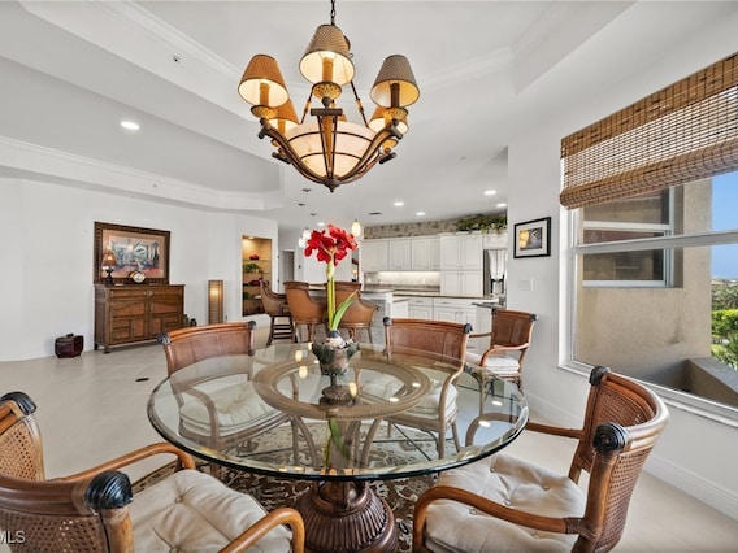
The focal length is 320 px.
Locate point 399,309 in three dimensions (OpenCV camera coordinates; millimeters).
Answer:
(529, 599, 5883)

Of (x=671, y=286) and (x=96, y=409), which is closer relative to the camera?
(x=671, y=286)

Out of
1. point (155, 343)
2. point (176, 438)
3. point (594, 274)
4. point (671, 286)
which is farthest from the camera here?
point (155, 343)

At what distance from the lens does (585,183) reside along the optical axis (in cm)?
259

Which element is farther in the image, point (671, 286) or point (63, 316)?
point (63, 316)

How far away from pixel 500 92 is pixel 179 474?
3.07 meters

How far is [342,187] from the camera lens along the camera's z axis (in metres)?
4.81

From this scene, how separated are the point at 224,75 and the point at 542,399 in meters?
3.85

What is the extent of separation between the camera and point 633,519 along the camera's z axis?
5.75ft

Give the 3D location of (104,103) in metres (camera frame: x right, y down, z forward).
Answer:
(-2.54, -1.66, 2.96)

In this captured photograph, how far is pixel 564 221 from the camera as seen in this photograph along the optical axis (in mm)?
2835

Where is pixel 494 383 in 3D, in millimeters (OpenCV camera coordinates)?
(690, 596, 1839)

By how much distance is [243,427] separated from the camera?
1.40 meters

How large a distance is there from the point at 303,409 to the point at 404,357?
108cm

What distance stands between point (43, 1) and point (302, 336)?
14.2ft

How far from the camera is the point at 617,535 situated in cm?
94

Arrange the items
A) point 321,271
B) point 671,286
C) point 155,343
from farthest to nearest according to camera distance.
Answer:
point 321,271 > point 155,343 > point 671,286

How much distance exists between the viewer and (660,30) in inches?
74.2

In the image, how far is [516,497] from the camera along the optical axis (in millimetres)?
1197

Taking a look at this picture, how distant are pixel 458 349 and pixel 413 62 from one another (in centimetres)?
219

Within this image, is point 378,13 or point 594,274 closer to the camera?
point 378,13

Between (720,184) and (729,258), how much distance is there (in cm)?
43

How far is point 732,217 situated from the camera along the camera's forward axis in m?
1.91
